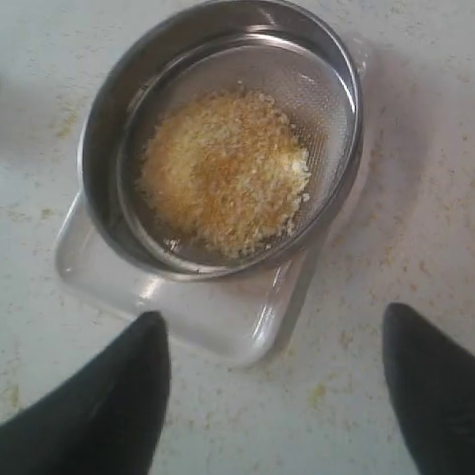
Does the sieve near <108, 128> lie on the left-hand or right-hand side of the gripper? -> left
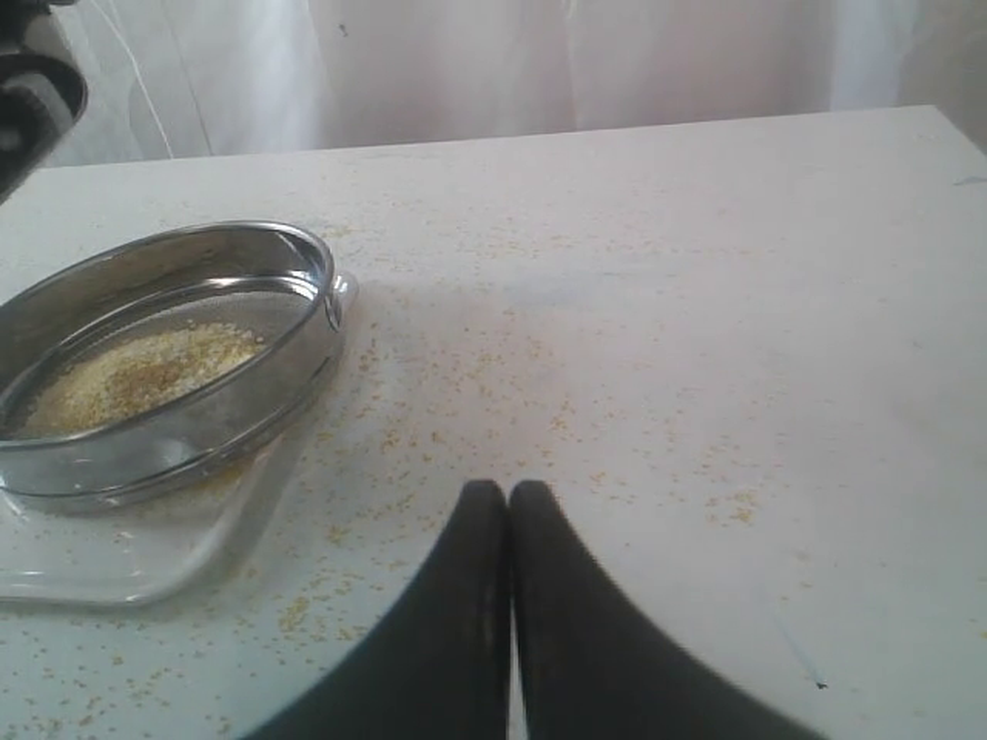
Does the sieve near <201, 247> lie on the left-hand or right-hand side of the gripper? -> left
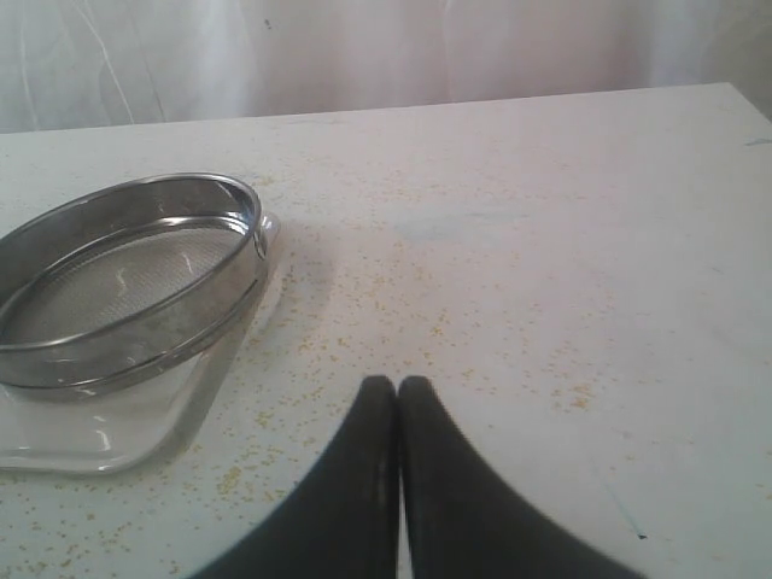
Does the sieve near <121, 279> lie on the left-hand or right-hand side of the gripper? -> left
